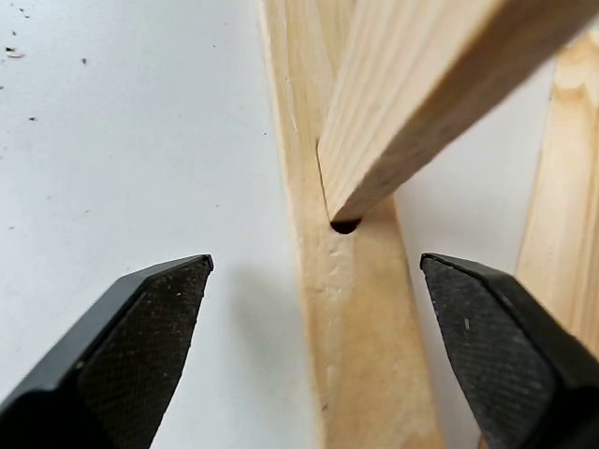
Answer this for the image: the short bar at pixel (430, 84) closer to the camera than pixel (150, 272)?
yes
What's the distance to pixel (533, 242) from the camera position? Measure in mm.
142 mm
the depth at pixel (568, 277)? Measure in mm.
139 mm
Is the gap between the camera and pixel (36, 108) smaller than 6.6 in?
yes
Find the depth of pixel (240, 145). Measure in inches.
4.8 in
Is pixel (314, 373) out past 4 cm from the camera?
yes
